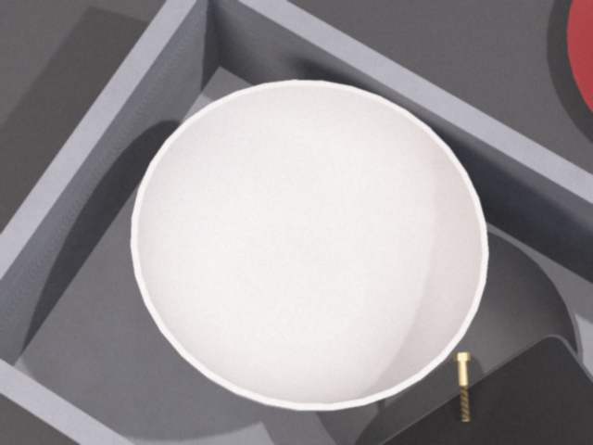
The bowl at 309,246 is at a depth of 72.7 cm.
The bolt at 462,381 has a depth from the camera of 67.9 cm.
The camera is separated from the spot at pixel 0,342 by 71.2 cm.
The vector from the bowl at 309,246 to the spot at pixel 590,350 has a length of 18.6 cm.
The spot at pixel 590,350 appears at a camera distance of 76.5 cm.
